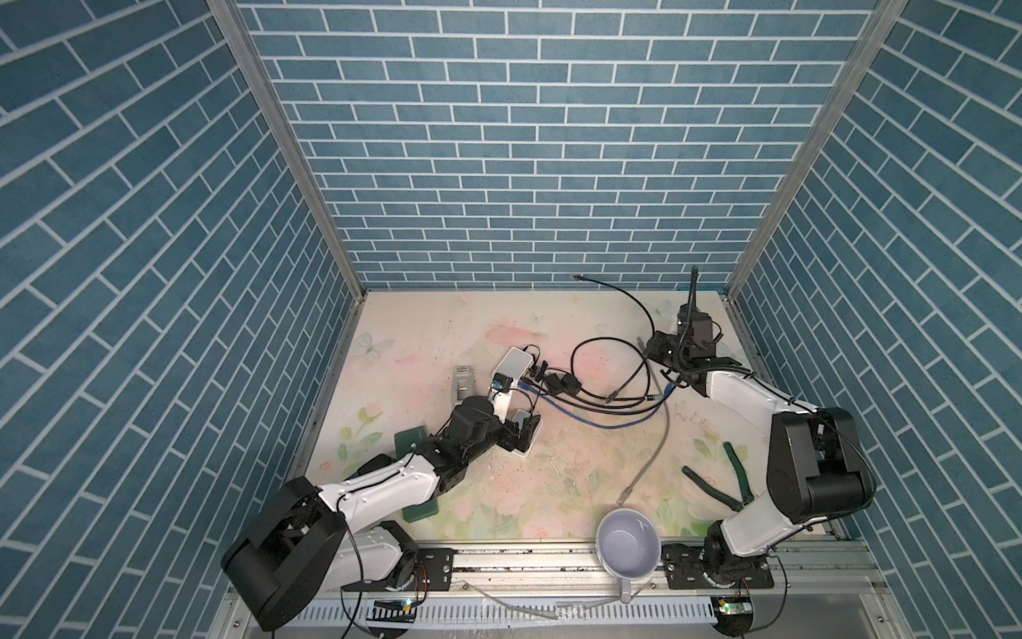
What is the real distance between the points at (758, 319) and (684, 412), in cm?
41.5
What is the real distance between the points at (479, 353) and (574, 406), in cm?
30.6
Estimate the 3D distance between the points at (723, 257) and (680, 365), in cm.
62.2
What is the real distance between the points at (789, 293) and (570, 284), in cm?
60.3
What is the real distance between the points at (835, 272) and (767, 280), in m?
0.240
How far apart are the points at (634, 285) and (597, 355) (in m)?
0.327
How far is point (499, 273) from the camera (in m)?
1.228
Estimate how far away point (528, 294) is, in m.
1.228
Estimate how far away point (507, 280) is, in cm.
126.4
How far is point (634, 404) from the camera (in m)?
0.990
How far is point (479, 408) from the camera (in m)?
0.666
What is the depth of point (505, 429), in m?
0.759
